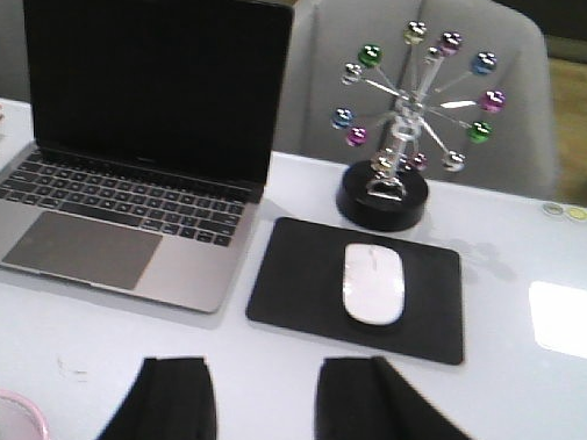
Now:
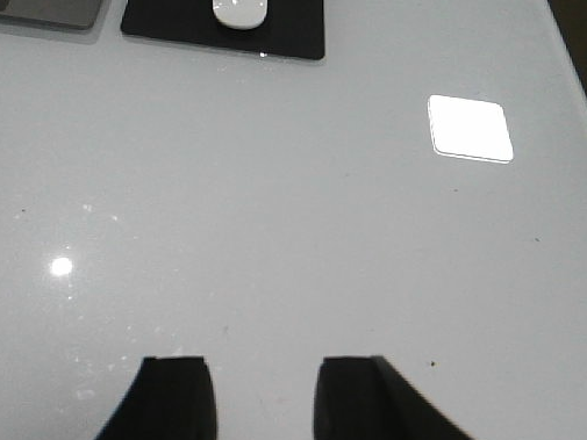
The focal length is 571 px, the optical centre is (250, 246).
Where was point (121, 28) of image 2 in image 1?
[247, 313]
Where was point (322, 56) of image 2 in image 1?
[462, 361]
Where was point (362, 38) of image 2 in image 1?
[509, 342]
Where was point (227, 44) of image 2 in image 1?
[359, 339]
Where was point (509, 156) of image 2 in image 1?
out of view
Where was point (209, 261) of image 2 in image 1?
out of view
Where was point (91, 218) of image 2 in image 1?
out of view
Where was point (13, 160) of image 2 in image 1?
out of view
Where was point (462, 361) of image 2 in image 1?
out of view
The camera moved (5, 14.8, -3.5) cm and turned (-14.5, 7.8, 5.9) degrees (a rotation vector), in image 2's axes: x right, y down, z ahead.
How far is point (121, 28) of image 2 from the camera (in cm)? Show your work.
Same point in image 1: (247, 313)
Lens distortion: small
Corrected for the turn = (247, 313) rotated by (14.5, -7.8, -5.9) degrees = (168, 172)
Disparity in y = 172 - 28 = 144 px
Pixels from centre = 172 - 246 = -74 px
Depth = (focal length · move down - pixels from centre · move ahead) / disparity = (571 · 14.8 - (-74) · (-3.5)) / 144 = (8450.8 - 259) / 144 = 8191.8 / 144 = 56.9 cm
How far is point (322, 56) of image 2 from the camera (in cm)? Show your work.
Same point in image 1: (462, 361)
Lens distortion: small
Corrected for the turn = (462, 361) rotated by (14.5, -7.8, -5.9) degrees = (378, 196)
Disparity in y = 196 - 56 = 140 px
Pixels from centre = 196 - 246 = -50 px
Depth = (focal length · move down - pixels from centre · move ahead) / disparity = (571 · 14.8 - (-50) · (-3.5)) / 140 = (8450.8 - 175) / 140 = 8275.8 / 140 = 59.1 cm
